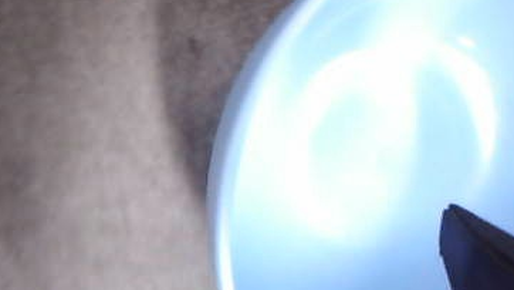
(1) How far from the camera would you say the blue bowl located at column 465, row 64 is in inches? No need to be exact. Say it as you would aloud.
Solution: eight inches
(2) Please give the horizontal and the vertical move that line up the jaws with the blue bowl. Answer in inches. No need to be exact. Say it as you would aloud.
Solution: three inches to the right; zero inches up
